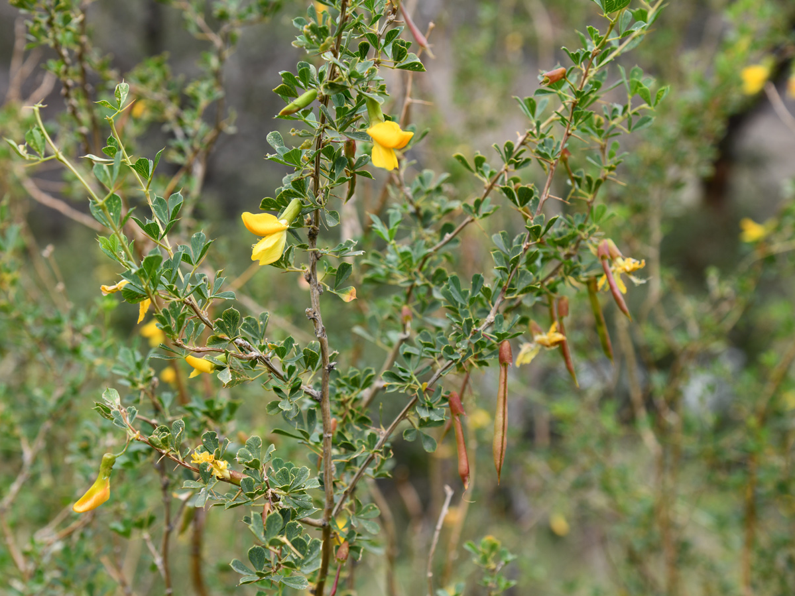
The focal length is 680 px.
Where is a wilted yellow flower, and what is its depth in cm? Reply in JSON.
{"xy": [98, 486], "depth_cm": 22.9}
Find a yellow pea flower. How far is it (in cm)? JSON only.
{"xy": [270, 231], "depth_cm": 21.7}
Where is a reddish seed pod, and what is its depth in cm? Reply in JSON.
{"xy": [459, 437], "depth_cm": 24.2}
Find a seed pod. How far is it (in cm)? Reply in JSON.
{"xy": [502, 409], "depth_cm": 24.7}
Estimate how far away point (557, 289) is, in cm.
28.1
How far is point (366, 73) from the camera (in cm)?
21.9
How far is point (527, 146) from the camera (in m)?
0.257
